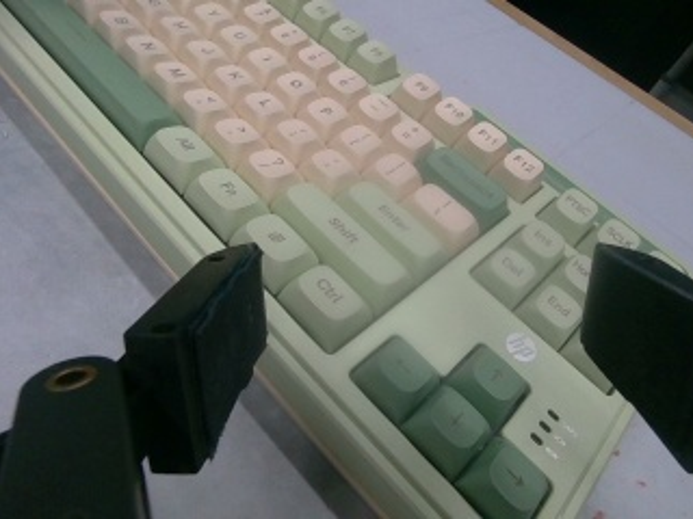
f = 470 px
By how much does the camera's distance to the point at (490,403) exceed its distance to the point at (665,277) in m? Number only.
0.049
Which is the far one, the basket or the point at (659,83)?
basket not visible
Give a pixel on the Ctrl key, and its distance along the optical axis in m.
(325,293), 0.133m
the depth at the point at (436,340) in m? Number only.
0.138
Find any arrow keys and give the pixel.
(453,416)
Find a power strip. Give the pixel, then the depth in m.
power strip not visible
